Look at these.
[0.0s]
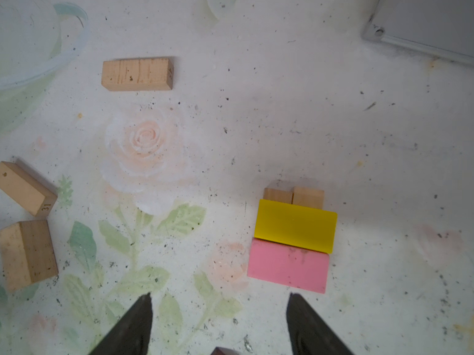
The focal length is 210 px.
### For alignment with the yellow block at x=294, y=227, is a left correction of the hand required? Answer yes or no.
No.

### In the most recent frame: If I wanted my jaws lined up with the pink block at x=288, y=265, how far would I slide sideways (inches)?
Right by 2.2 inches.

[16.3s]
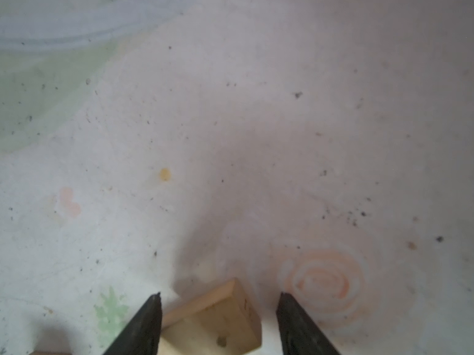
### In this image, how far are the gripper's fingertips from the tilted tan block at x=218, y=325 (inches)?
0.3 inches.

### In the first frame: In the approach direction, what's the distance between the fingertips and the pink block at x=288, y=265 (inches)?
2.3 inches.

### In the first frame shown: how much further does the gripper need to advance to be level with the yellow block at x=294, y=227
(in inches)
2.8 inches.

